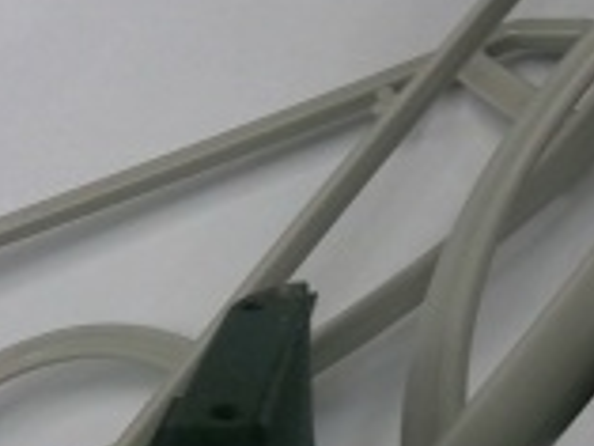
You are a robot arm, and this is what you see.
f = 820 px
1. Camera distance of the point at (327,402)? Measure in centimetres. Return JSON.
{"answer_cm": 19.3}
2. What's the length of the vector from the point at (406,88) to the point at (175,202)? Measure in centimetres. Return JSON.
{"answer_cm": 7.9}
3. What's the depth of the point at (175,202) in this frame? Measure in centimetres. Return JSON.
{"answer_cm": 25.9}
